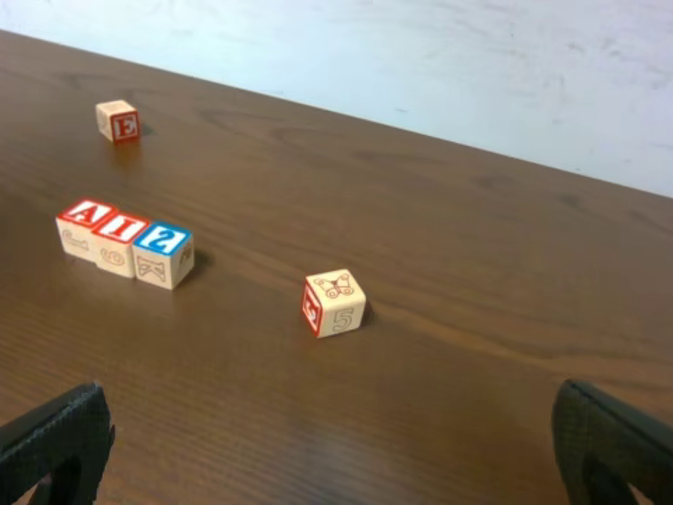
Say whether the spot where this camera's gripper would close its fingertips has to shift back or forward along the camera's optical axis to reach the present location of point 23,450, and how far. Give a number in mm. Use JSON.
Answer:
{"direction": "back", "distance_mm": 26}

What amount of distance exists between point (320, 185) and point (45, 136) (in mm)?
276

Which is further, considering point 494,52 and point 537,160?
point 537,160

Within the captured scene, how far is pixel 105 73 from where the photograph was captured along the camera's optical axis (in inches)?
23.21

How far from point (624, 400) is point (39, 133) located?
0.544m

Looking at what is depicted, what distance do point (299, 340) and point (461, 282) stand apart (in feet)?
0.476

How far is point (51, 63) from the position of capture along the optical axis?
0.586 m

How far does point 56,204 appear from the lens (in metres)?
0.357

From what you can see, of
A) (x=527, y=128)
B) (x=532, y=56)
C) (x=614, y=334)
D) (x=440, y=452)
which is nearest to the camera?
(x=440, y=452)

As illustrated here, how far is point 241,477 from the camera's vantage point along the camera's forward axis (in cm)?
21.7

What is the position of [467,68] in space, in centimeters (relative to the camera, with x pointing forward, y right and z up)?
(55.7, 16.0, 22.5)

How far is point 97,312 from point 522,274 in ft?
1.055

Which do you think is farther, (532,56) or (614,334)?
(532,56)

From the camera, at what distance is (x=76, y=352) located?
25.5 cm

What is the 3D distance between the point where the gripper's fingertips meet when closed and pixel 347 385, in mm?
179

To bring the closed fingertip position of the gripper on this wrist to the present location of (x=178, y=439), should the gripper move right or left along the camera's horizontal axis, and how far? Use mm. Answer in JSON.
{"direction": "left", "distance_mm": 77}

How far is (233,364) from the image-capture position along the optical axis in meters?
0.267

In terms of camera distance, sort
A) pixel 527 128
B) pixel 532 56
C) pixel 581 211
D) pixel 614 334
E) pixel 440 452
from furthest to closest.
pixel 527 128 → pixel 532 56 → pixel 581 211 → pixel 614 334 → pixel 440 452

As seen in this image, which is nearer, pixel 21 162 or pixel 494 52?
pixel 21 162

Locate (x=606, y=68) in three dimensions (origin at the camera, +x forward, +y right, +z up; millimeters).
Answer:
(519, 306, 209)

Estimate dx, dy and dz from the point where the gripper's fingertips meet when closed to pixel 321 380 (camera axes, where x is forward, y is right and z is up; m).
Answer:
(0.173, -0.006, -0.041)

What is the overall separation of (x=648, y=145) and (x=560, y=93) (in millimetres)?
123

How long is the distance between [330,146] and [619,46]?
1.106 ft

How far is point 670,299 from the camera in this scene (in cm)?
38.7

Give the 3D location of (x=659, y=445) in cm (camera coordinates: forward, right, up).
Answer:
(6.8, 4.8, -2.8)

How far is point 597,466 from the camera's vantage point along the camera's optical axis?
3.26 inches

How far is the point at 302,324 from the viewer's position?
0.299m
